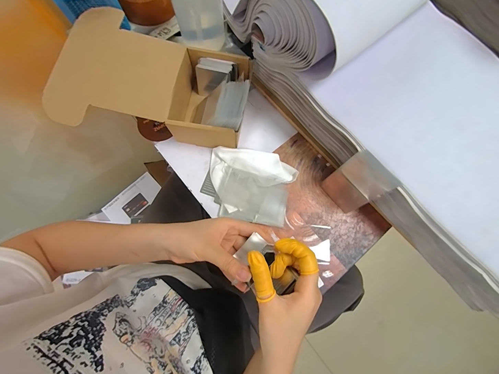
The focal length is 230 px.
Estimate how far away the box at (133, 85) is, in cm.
33.8
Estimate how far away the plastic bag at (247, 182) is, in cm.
34.3
